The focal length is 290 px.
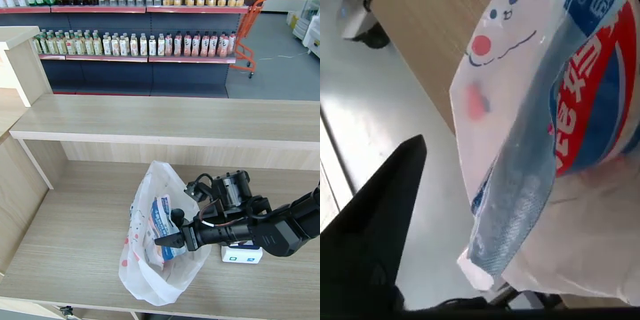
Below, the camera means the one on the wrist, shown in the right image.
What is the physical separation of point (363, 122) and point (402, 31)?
65.65 inches

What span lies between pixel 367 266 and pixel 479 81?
0.427 ft

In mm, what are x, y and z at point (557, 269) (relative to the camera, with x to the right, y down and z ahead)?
(49, 70, 179)

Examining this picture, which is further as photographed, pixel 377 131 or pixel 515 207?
pixel 377 131

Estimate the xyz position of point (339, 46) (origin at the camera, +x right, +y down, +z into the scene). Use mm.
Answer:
(-977, -797, 2156)

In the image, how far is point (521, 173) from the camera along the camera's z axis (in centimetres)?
9.9

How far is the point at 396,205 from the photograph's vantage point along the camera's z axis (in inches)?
3.84

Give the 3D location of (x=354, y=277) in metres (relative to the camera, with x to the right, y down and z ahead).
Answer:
(-0.030, 0.028, 0.073)

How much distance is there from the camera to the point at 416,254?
5.265 feet

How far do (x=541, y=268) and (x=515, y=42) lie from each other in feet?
0.46

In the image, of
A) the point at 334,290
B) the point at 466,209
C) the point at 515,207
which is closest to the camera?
the point at 334,290

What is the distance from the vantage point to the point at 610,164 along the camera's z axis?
0.22 m

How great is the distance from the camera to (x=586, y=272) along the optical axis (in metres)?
0.17

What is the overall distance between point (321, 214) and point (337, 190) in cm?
20.0

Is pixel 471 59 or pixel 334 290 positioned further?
pixel 471 59

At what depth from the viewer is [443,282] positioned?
1473 millimetres

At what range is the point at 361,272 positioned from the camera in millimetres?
76

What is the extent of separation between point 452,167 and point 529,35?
1.29 meters

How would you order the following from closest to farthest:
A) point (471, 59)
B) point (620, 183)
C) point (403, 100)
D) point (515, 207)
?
point (515, 207)
point (471, 59)
point (620, 183)
point (403, 100)

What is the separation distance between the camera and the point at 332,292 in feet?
0.22

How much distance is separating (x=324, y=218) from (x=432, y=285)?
1.01m

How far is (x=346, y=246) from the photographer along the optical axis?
7.7 cm

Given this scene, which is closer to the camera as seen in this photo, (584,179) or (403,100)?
(584,179)
